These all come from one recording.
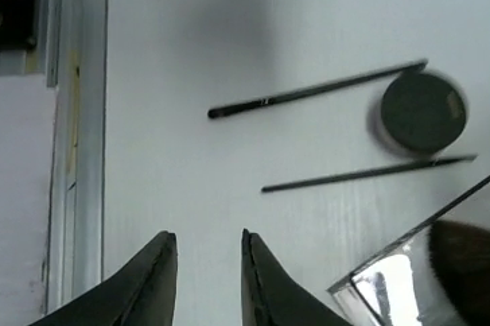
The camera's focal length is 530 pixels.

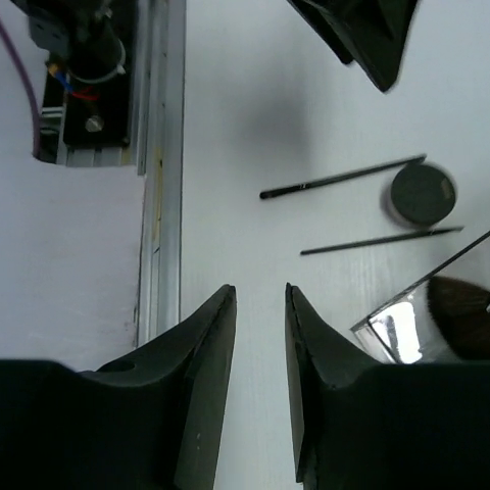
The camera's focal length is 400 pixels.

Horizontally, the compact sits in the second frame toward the right.
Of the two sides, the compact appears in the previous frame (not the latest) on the right.
